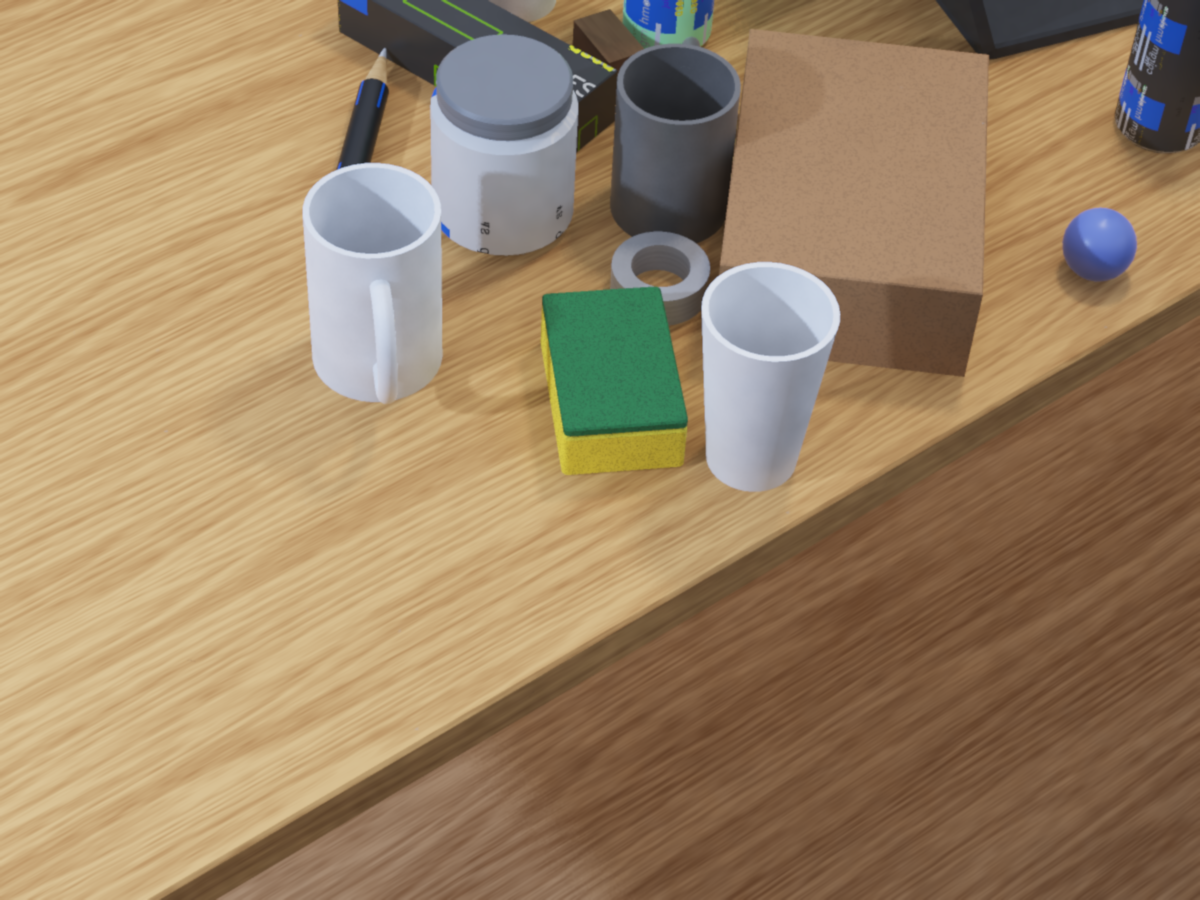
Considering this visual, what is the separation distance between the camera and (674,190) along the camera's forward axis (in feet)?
4.32

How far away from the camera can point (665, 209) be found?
1328 millimetres

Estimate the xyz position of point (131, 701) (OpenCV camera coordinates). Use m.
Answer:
(-0.216, 0.116, 1.137)

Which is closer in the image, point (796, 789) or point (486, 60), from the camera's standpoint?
point (486, 60)

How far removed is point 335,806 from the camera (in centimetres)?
111.6

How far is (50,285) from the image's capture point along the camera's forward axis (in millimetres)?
1311

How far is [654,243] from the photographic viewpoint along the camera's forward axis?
4.342ft

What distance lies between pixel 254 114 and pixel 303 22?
86 millimetres

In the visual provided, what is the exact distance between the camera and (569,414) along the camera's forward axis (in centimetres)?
121.7

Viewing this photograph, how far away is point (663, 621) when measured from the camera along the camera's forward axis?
120.2 centimetres

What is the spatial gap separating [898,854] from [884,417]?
702mm

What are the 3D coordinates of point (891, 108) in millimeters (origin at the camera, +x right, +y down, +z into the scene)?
(158, -186, 1338)

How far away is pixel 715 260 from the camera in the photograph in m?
1.34

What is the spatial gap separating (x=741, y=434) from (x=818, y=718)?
0.81 m

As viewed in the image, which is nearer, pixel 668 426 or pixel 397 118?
pixel 668 426

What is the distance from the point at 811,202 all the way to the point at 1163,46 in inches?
9.20

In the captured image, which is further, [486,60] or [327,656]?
[486,60]
